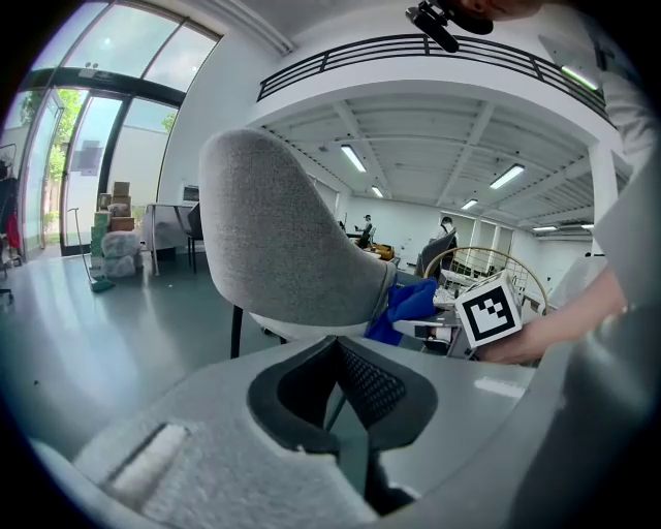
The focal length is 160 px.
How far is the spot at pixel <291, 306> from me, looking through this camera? Approximately 21.6 cm.
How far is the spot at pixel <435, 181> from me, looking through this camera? Approximately 357.0 cm.
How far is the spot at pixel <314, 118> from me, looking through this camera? Approximately 214.7 cm.
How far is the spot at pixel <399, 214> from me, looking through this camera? Approximately 487.1 cm.
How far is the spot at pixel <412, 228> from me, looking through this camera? Approximately 476.4 cm.
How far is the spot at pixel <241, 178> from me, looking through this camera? Approximately 15.8 cm.
